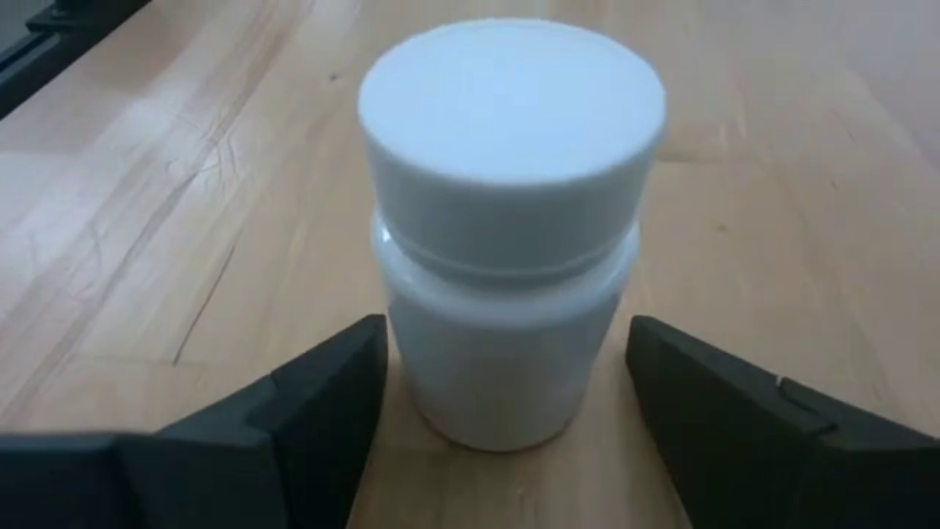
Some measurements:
Input: Q: in the gripper frame, how should the end effector translate to align with the white cap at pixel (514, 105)?
Output: 5 millimeters to the left, 53 millimeters up
